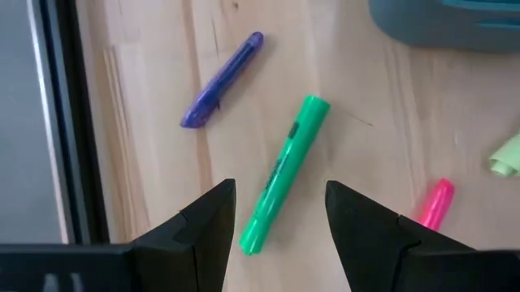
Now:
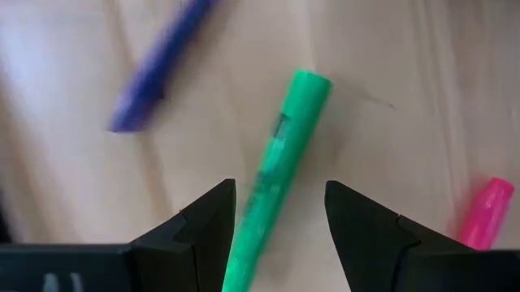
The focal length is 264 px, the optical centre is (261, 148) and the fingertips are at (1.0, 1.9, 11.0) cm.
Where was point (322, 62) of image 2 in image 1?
[326, 91]
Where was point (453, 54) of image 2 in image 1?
[414, 91]
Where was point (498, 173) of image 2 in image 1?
[445, 175]
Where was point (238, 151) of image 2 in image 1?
[264, 145]
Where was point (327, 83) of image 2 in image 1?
[327, 104]
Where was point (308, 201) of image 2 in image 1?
[310, 183]
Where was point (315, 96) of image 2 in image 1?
[318, 112]
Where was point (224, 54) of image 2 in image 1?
[260, 83]
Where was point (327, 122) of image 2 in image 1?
[326, 131]
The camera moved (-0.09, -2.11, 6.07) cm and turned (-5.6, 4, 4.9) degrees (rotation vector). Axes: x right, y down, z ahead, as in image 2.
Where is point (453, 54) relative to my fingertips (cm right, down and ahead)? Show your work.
Match in image 1: (414, 91)
Lens distortion: small
Without the rotation = (414, 91) rotated by (5.6, -4, -4.9) degrees = (388, 54)
Disparity in x = 388 - 453 = -65 px
Pixels from centre = 388 - 261 = 127 px
Depth = (focal length × move right - pixels from centre × move ahead) / disparity = (264 × (-0.09) - 127 × 6.07) / (-65) = (-23.76 - 770.89) / (-65) = -794.65 / (-65) = 12.2 cm
Right of the camera = (x - centre x) × depth / focal length = (453 - 261) × 12.2 / 264 = 8.9 cm
Down from the camera = (y - centre y) × depth / focal length = (54 - 148) × 12.2 / 264 = -4.3 cm
From the fingertips = (right, down, depth) - fingertips = (8.9, -4.3, 12.2) - (1.0, 1.9, 11.0) = (7.9, -6.2, 1.2) cm
Would closing now pinch that exact spot? no
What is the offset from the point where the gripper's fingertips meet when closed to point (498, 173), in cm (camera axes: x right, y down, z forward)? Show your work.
Match in image 1: (445, 175)
Lens distortion: small
Without the rotation = (445, 175) rotated by (5.6, -4, -4.9) degrees = (419, 134)
Disparity in x = 419 - 498 = -79 px
Pixels from centre = 419 - 261 = 158 px
Depth = (focal length × move right - pixels from centre × move ahead) / disparity = (264 × (-0.09) - 158 × 6.07) / (-79) = (-23.76 - 959.06) / (-79) = -982.82 / (-79) = 12.4 cm
Right of the camera ≈ 11.3 cm
Down from the camera ≈ 1.2 cm
From the fingertips = (right, down, depth) - fingertips = (11.3, 1.2, 12.4) - (1.0, 1.9, 11.0) = (10.3, -0.7, 1.4) cm
Would closing now pinch that exact spot? no
